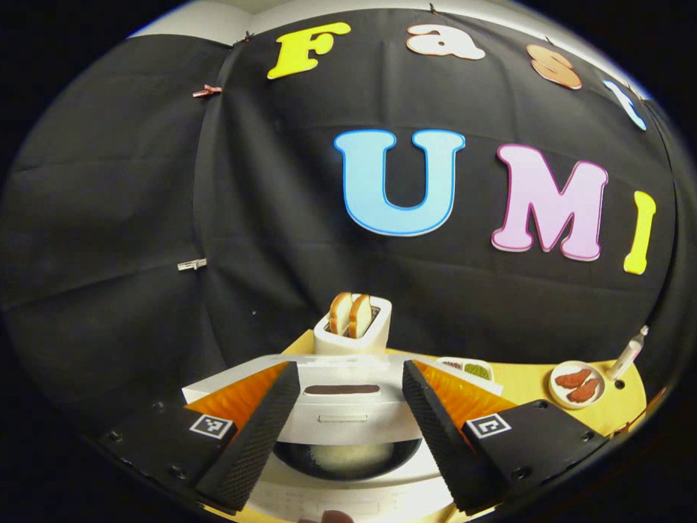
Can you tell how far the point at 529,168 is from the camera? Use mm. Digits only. 427
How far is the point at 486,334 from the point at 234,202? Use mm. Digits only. 875
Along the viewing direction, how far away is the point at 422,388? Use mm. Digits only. 111
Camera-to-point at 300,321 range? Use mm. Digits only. 729
